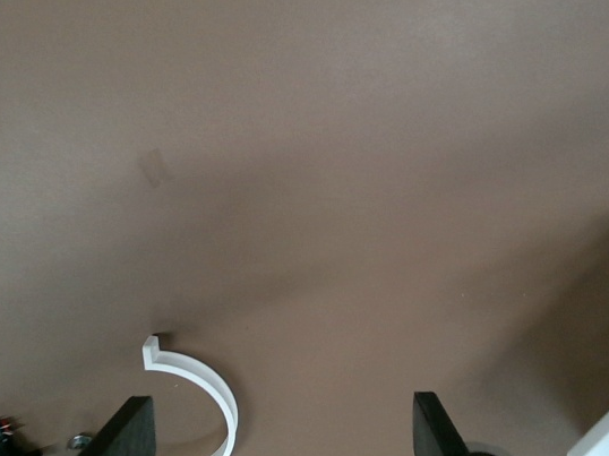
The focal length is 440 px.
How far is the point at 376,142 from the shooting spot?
389 mm

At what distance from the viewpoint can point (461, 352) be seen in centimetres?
44.8

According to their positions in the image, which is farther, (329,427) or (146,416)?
(329,427)

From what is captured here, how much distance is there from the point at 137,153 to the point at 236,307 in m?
0.17

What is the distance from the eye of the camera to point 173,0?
35.5 cm

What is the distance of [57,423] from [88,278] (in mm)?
175

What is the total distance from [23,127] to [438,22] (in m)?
0.36

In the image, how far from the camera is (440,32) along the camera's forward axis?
365mm

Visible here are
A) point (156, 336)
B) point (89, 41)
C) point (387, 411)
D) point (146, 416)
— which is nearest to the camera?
point (146, 416)

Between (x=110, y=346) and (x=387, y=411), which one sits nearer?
(x=110, y=346)

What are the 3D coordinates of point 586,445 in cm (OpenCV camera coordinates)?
(25.3, 19.5, 38.0)

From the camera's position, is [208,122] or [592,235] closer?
[208,122]

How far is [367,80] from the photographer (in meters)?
0.37

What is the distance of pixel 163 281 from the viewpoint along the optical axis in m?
0.42

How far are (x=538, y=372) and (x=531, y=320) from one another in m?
0.07

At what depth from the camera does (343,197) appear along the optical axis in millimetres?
402

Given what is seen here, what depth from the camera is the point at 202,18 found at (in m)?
0.36

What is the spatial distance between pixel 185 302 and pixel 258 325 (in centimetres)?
7.5

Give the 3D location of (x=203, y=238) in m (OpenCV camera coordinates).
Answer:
(-0.094, 0.010, 0.410)

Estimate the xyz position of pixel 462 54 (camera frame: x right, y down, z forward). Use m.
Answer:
(0.134, -0.146, 0.370)

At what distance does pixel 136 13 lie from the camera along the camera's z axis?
35.7 cm

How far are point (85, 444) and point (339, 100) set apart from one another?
43.9 centimetres

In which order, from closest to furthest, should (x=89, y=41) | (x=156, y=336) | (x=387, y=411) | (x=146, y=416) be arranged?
(x=146, y=416)
(x=89, y=41)
(x=156, y=336)
(x=387, y=411)
